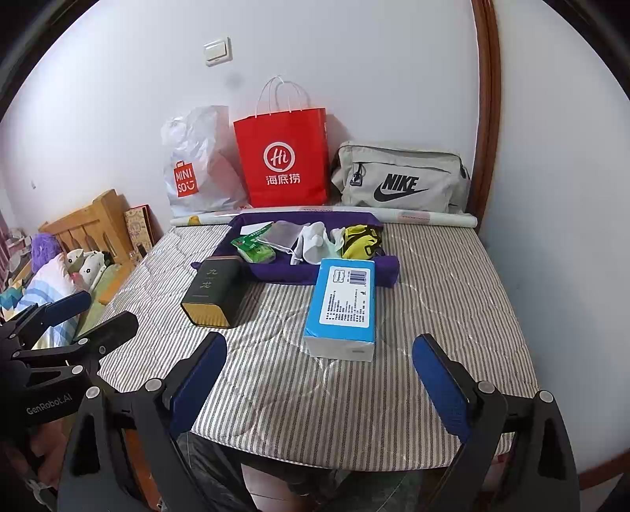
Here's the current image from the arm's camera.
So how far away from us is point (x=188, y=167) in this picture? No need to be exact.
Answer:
56 centimeters.
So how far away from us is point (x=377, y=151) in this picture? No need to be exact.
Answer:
56 centimeters.
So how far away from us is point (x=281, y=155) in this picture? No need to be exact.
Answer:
58 centimeters.
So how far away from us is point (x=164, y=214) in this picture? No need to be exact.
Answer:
87 centimeters.
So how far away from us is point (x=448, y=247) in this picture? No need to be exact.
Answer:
51 centimeters.
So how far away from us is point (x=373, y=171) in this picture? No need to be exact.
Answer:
57 centimeters.
